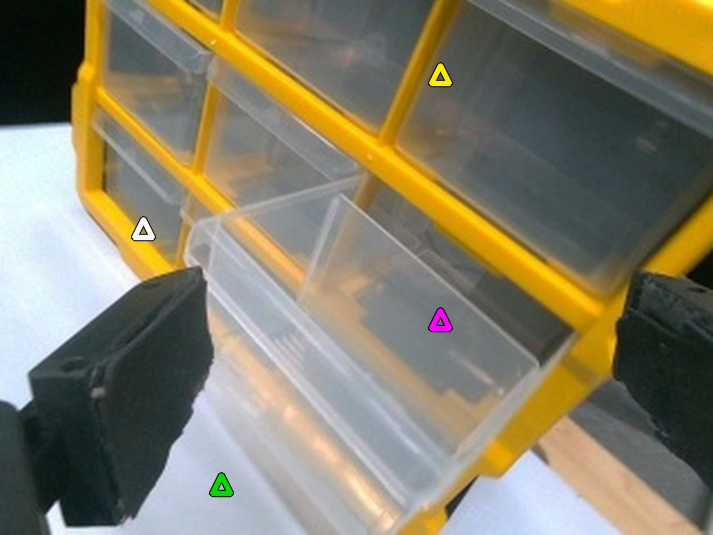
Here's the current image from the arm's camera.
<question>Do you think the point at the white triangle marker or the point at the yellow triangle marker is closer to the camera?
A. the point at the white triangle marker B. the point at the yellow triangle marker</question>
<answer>B. the point at the yellow triangle marker</answer>
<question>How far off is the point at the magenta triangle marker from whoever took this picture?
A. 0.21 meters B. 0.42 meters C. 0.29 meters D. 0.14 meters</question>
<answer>A. 0.21 meters</answer>
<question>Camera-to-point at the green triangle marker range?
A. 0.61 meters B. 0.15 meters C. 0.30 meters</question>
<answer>C. 0.30 meters</answer>
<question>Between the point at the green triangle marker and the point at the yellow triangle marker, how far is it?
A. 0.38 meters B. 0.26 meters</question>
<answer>B. 0.26 meters</answer>
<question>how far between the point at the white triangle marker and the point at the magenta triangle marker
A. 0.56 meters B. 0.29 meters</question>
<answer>B. 0.29 meters</answer>
